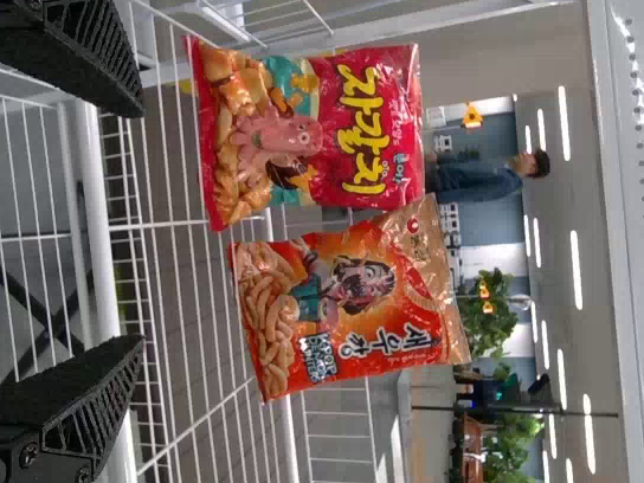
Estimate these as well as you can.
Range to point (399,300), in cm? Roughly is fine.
44 cm
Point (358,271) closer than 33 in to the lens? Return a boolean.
True
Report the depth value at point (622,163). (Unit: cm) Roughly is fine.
42 cm
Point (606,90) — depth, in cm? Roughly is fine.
41 cm
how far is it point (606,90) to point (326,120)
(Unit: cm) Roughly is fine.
26 cm
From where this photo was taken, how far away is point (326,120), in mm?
410 mm
